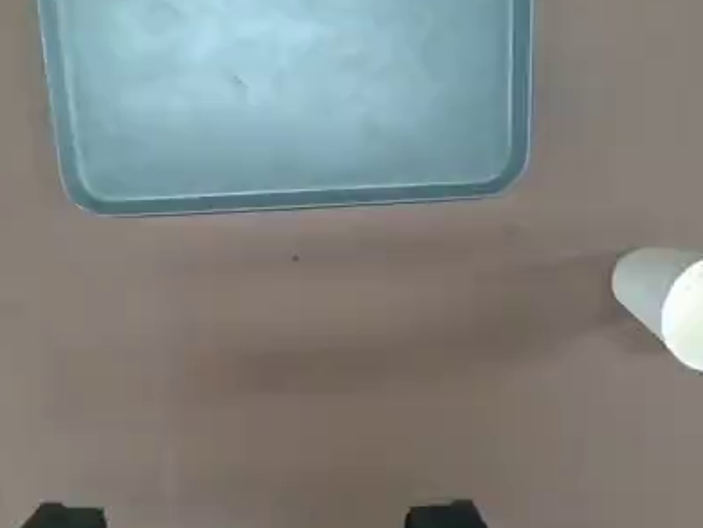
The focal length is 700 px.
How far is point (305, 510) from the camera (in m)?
0.60
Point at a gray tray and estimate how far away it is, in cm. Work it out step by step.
Position in the image: (276, 33)
Opposite edges: (44, 36), (530, 36)
Size in pixels = 530 − 44 = 486 px
Real size ≈ 35.4 cm
Distance from the camera = focal length × real size ÷ size in pixels = 700 × 35.4 ÷ 486 = 51.0 cm
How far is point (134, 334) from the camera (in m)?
0.56
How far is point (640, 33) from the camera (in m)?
0.51
